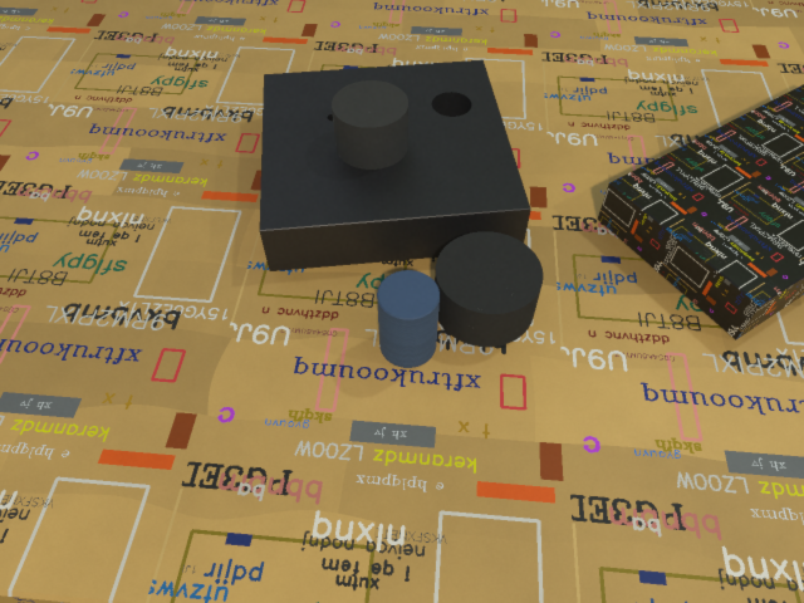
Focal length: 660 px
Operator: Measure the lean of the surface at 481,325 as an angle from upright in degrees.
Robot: 0
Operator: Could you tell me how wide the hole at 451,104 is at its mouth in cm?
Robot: 2.6
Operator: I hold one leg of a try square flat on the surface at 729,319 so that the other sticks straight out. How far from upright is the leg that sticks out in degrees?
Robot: 90
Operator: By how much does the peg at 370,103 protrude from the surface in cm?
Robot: 3.1
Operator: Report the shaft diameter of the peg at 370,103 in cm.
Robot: 4.5
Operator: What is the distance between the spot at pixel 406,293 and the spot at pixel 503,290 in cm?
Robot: 5.4
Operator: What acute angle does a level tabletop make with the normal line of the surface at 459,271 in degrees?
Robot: 90
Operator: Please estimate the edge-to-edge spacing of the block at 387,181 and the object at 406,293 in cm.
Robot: 4.5
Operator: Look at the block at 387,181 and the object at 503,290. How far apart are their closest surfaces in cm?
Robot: 1.0
